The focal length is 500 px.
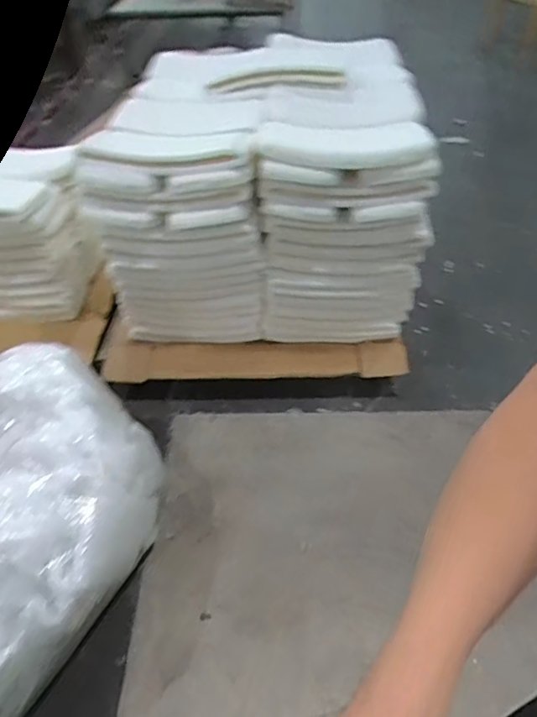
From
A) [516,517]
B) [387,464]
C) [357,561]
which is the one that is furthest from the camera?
[387,464]

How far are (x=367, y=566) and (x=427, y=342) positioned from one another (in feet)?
2.730

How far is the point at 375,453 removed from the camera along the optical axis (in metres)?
1.540

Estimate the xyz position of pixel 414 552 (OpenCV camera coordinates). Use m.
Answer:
(0.392, 0.520, 1.351)

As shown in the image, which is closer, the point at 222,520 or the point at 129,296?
the point at 222,520

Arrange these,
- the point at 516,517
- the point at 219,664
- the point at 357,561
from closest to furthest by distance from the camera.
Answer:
the point at 516,517 < the point at 219,664 < the point at 357,561

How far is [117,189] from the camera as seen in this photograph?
4.246 feet

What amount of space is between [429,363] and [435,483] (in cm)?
44.7

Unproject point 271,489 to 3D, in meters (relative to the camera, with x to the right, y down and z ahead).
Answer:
(0.009, 0.386, 1.477)

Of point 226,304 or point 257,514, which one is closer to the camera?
point 257,514

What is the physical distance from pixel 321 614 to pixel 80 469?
0.687m

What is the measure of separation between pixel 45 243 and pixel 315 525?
1221 millimetres

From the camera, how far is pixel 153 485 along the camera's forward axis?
132.4cm

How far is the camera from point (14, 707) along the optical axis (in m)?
0.956

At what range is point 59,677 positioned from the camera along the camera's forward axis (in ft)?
3.686

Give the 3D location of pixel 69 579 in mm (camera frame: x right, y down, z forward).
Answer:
(-400, 444, 1007)

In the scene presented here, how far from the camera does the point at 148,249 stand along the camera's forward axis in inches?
56.31

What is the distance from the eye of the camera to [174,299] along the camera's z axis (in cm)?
156.0

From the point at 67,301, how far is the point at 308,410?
0.912 m

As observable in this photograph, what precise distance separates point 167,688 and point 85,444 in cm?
58.3

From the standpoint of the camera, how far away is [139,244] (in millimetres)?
1419

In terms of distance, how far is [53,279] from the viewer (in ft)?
5.587

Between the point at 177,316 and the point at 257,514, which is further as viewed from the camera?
the point at 177,316
